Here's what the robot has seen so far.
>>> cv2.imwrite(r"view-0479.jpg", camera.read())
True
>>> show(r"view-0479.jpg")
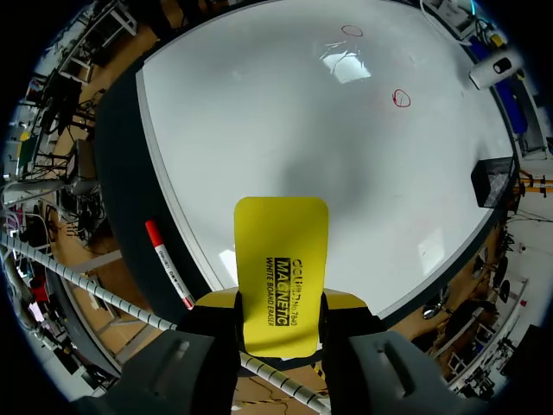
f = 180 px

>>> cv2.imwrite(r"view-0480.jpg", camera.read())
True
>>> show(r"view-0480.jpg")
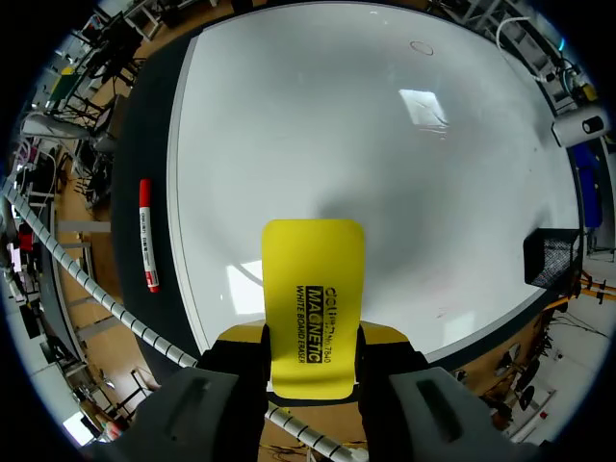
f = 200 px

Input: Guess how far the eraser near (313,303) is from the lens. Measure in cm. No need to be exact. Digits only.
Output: 9
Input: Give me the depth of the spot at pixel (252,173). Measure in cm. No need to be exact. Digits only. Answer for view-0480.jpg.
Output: 18
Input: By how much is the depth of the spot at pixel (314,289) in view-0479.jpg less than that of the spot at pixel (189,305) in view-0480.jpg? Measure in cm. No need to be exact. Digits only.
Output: 10
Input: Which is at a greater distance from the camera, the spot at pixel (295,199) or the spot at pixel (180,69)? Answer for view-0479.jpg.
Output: spot at pixel (180,69)
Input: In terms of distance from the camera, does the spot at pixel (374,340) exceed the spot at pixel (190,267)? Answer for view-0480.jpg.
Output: no
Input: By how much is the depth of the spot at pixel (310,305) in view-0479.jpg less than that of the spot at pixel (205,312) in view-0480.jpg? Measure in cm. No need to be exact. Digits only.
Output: 10
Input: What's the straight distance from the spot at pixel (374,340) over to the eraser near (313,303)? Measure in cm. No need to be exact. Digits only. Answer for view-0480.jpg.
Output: 3
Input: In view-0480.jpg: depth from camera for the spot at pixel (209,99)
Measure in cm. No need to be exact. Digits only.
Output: 18
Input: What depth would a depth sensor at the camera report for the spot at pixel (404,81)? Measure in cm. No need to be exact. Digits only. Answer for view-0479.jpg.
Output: 18
